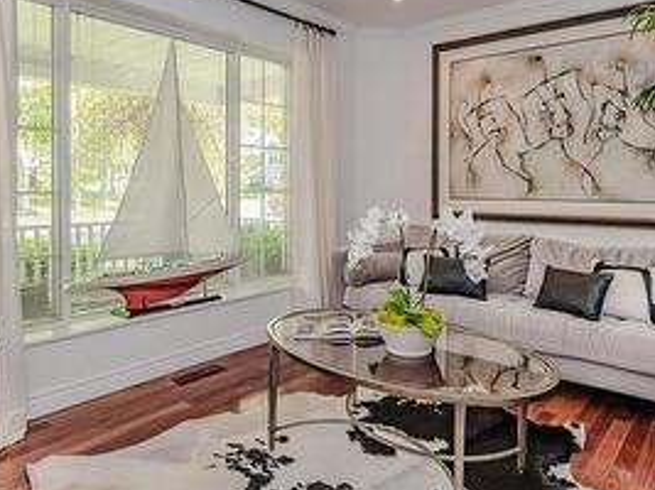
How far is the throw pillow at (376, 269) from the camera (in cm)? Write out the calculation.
Edge pixels: (345, 273), (401, 265)
Real span ≈ 39.7 cm
Span in pixels = √((401 − 345)² + (273 − 265)²) = 57 px
Focal length ≈ 530 px
Distance from the camera = focal length × real span / span in pixels = 530 × 39.7 / 57 = 369.1 cm
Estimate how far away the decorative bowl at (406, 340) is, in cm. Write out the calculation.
Edge pixels: (378, 329), (441, 335)
Real span ≈ 24.9 cm
Span in pixels = √((441 − 378)² + (335 − 329)²) = 63 px
Distance from the camera = focal length × real span / span in pixels = 530 × 24.9 / 63 = 209.5 cm
